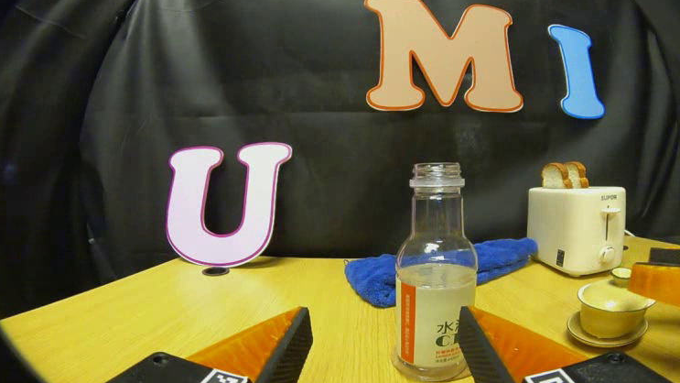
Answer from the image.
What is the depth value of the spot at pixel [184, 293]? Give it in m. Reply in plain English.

0.378 metres from the camera.

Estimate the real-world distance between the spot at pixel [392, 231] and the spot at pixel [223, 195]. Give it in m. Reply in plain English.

approx 0.364 metres

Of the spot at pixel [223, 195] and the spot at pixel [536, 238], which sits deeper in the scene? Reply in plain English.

The spot at pixel [223, 195] is deeper.

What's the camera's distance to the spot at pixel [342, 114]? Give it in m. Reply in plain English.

That's 0.556 metres.

